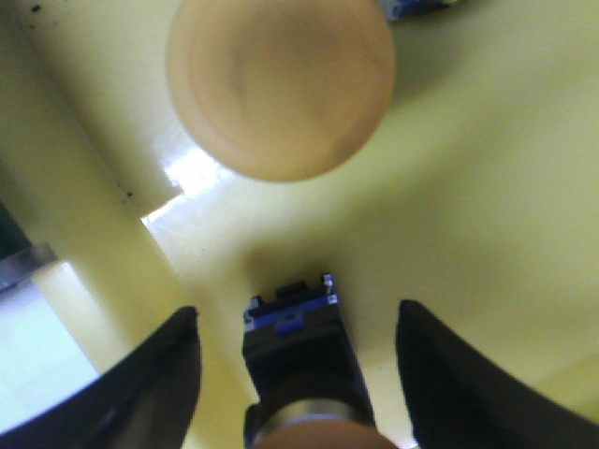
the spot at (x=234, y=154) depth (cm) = 8.2
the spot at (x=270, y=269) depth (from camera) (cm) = 16.0
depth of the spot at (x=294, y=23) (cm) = 7.8
